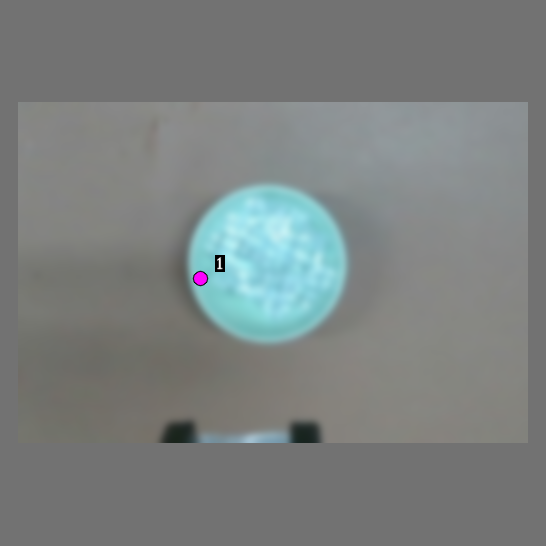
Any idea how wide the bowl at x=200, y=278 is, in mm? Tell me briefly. 139 mm wide.
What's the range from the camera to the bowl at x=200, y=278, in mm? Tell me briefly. 549 mm, roughly.
